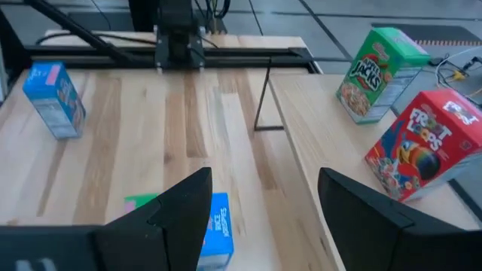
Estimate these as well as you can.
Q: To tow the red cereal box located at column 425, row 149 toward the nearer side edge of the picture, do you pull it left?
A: no
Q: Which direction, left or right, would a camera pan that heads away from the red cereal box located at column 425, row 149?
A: left
